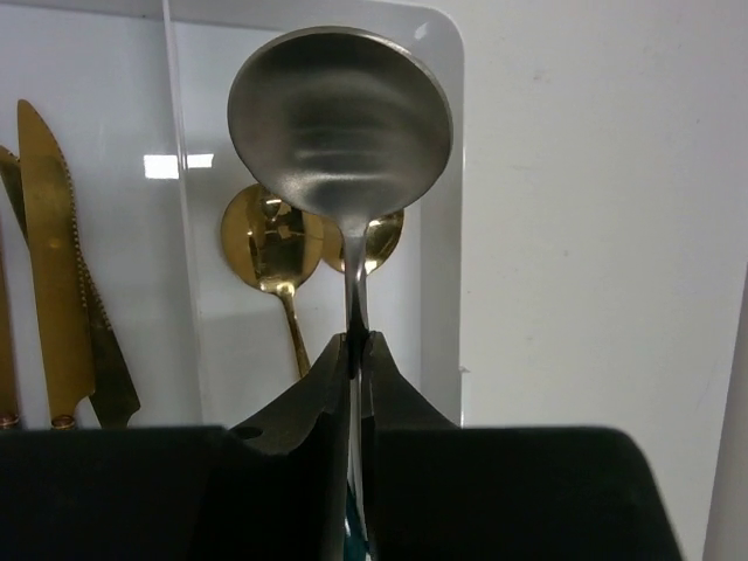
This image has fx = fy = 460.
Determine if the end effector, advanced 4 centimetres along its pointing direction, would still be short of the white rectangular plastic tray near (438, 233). yes
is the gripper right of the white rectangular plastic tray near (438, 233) no
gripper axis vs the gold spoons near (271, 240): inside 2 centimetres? no
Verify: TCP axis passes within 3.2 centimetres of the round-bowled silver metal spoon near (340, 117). no
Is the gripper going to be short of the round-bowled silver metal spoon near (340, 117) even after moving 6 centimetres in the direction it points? no
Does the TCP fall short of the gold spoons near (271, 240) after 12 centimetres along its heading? no
